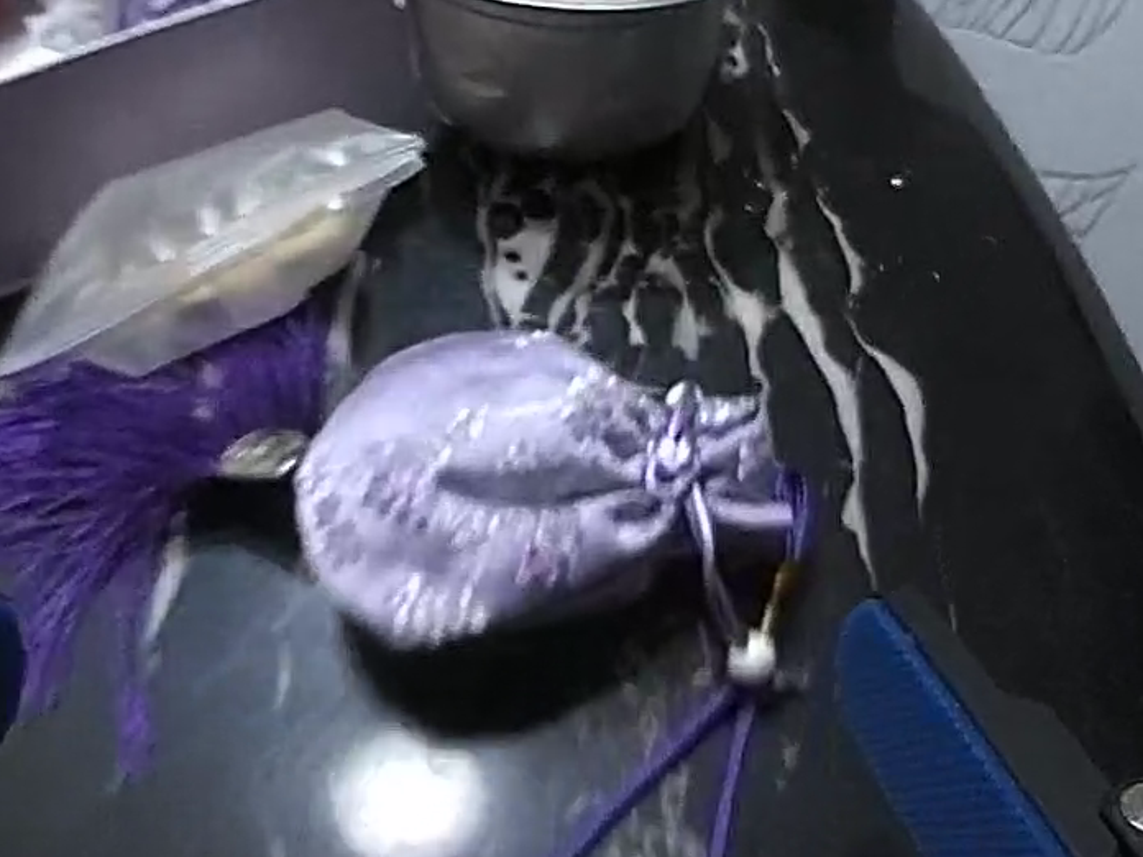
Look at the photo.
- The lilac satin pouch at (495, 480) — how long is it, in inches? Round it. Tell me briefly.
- 3 inches, roughly.
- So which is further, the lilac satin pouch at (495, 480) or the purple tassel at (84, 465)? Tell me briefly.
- The more distant is the purple tassel.
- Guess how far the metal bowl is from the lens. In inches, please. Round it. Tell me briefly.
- Somewhere near 9 inches.
